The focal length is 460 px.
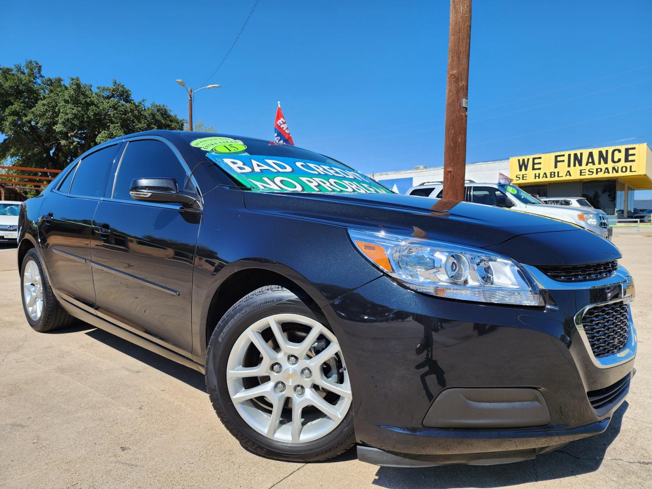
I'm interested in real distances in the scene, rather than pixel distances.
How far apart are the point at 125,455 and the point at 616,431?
2.30m

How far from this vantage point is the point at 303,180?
2.65 meters

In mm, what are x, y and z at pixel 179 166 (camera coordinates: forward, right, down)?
(2586, -818, -434)

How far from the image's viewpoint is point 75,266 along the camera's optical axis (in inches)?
123

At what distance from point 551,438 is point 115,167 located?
2.88m

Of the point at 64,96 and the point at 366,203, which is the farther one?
the point at 64,96

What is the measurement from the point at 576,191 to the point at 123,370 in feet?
111

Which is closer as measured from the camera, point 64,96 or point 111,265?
point 111,265

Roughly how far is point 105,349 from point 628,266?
8889 millimetres

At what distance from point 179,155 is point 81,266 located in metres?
1.12

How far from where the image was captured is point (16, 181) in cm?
2323

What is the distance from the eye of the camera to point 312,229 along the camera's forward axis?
72.3 inches

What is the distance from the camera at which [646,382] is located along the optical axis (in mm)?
2887

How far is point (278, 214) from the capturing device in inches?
78.7

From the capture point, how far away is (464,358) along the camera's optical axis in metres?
1.51

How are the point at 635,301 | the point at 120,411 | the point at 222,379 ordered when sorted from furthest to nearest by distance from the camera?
the point at 635,301 > the point at 120,411 > the point at 222,379

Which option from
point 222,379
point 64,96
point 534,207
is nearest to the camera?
point 222,379

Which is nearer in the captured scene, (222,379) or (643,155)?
(222,379)

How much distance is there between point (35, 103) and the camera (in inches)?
1006

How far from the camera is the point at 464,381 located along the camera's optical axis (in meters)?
1.52

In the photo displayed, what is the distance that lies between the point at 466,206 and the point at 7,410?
259 cm

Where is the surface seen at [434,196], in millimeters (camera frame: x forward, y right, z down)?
(9734, 2280, -1014)

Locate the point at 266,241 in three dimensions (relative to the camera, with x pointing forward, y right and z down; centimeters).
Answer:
(193, -25, -1)
